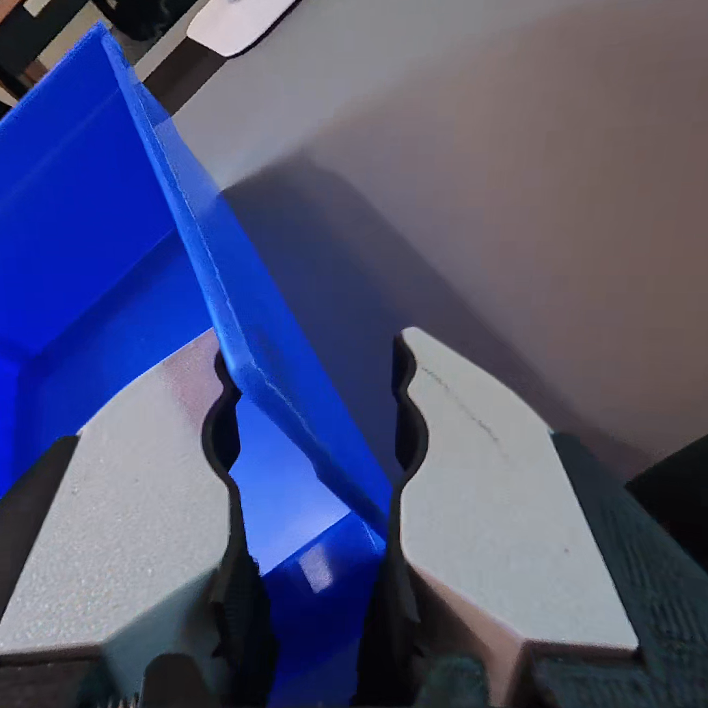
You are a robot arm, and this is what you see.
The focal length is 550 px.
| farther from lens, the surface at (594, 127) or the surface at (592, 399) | surface at (594, 127) |
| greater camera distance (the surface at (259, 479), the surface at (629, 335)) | surface at (259, 479) |
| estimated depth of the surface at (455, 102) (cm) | 26.6 |
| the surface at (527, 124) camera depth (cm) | 23.3 |
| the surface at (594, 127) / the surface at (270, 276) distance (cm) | 14.3 |
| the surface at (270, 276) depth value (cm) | 25.7 |
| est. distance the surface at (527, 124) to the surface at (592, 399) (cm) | 12.8 |
